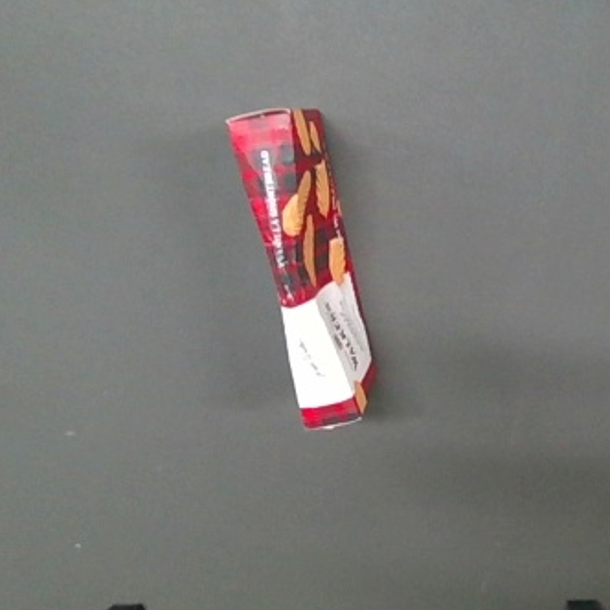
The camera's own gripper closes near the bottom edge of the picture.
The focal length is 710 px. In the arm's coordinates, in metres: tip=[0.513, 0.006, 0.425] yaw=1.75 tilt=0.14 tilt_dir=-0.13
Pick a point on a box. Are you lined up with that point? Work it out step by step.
Box: pixel (278, 142)
Where the gripper would land: (407, 290)
Offset right in the picture ≈ -0.076 m
Offset up in the picture ≈ 0.110 m
Picture right, in the arm's axes = (cos(yaw), sin(yaw)) = (cos(1.75), sin(1.75)) = (-0.178, 0.984)
Picture up, in the arm's axes = (-sin(yaw), cos(yaw)) = (-0.984, -0.178)
Move = offset right × picture right + offset up × picture up = -0.076 × (-0.178, 0.984) + 0.110 × (-0.984, -0.178) = (-0.095, -0.094) m
Target = tip + move = (0.513, 0.006) + (-0.095, -0.094) = (0.418, -0.088) m
Length of the move = √((-0.095)² + (-0.094)²) = 0.134 m
Lined up (within 0.02 m)? 0.134 ≥ 0.02, so no
